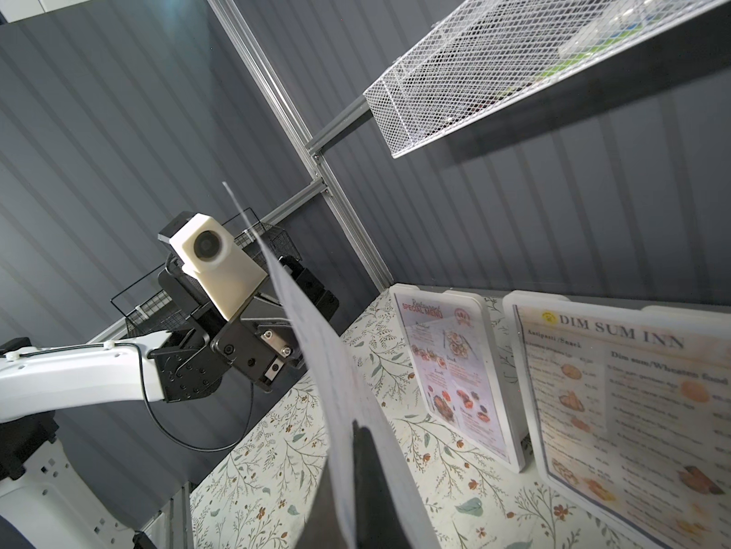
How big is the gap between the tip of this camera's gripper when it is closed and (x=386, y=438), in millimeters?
9

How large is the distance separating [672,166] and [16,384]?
775 millimetres

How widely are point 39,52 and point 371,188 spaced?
28.56 inches

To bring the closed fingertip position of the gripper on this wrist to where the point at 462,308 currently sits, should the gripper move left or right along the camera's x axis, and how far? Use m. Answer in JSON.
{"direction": "right", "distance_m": 0.111}

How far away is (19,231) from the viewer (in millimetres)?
570

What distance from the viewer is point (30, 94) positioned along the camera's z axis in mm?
574

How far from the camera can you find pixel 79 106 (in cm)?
61.2

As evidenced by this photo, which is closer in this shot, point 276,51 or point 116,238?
point 116,238

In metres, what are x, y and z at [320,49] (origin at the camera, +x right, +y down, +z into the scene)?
(-0.095, -0.446, 0.645)

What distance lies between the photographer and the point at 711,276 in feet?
1.401

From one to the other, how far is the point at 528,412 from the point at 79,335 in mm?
820

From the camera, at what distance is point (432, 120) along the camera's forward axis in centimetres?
42.5

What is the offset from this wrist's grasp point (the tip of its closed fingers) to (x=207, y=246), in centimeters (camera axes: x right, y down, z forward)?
(-11.8, -6.9, 13.4)

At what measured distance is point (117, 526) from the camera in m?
0.425

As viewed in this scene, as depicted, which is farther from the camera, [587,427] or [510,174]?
[510,174]

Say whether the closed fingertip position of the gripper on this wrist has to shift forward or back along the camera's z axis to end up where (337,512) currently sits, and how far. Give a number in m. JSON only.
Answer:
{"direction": "back", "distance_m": 0.033}

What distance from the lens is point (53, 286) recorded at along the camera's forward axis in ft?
1.964

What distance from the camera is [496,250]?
2.145 ft

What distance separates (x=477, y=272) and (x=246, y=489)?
65.0cm

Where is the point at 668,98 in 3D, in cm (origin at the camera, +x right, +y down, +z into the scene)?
(34.2, -18.5, 35.4)

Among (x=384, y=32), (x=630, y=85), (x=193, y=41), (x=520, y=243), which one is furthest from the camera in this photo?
(x=193, y=41)

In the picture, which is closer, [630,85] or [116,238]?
[630,85]

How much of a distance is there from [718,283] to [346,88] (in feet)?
2.244

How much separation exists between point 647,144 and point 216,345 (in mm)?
532

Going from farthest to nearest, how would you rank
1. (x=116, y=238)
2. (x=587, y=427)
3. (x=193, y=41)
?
(x=193, y=41), (x=116, y=238), (x=587, y=427)

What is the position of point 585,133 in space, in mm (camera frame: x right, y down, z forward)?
(300, -180, 426)

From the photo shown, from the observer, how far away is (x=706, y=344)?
0.659ft
